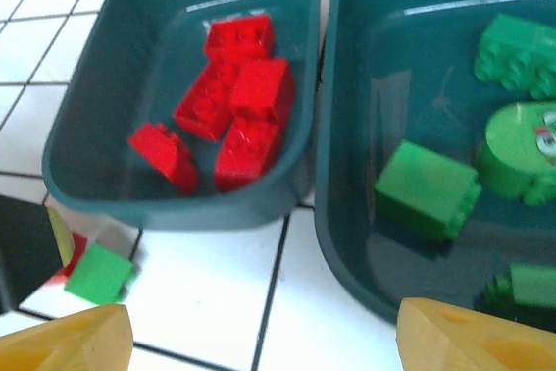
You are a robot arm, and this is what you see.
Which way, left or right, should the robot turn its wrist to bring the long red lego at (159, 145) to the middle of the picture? left
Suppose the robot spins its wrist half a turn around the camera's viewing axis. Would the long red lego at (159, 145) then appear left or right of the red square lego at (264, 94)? right
